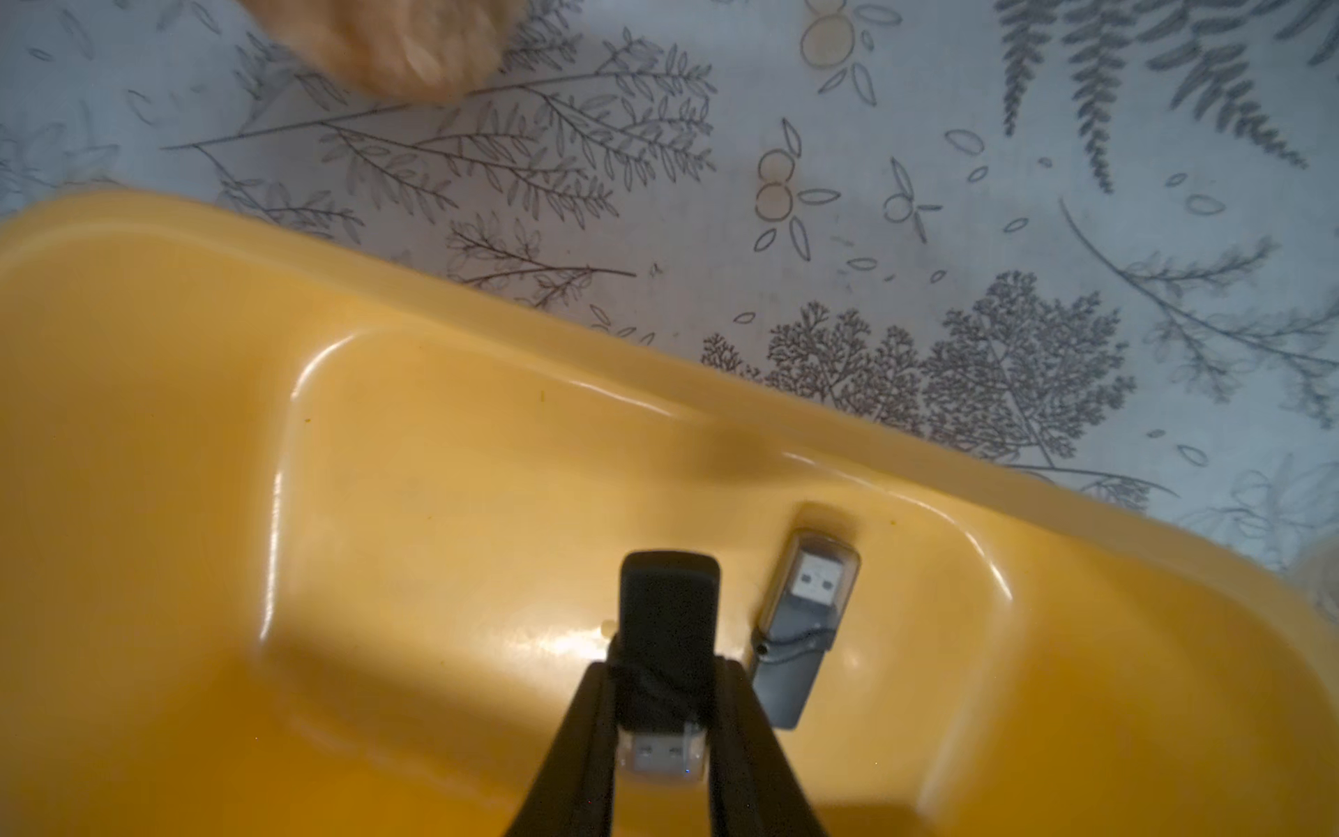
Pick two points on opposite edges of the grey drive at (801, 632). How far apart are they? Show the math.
Real size ≈ 2.0 cm
Edge pixels: (760, 616), (832, 644)
Apparent size = √((832 − 760)² + (644 − 616)²) = 77 px
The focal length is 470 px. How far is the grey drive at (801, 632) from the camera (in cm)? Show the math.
Depth = focal length × real size ÷ apparent size = 470 × 2.0 ÷ 77 = 12.2 cm
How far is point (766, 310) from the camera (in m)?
0.127
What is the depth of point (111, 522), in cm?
10.9
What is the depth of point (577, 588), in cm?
14.2
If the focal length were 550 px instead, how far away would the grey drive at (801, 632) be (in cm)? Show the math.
Depth = focal length × real size ÷ apparent size = 550 × 2.0 ÷ 77 = 14.3 cm
